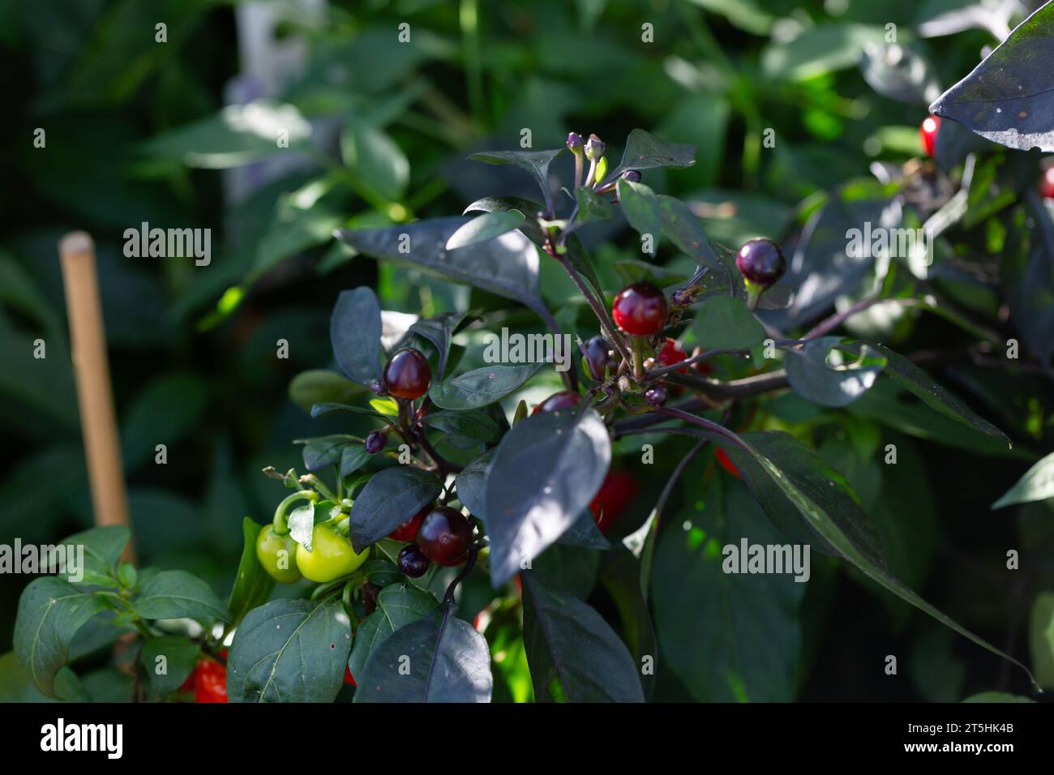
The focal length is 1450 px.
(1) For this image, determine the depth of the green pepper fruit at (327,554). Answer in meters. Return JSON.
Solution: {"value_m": 0.425}
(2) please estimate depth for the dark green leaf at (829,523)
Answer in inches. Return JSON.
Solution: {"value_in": 15.4}
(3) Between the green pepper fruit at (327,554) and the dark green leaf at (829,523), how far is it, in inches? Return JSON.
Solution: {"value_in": 5.7}
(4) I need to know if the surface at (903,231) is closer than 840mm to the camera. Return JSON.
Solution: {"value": true}
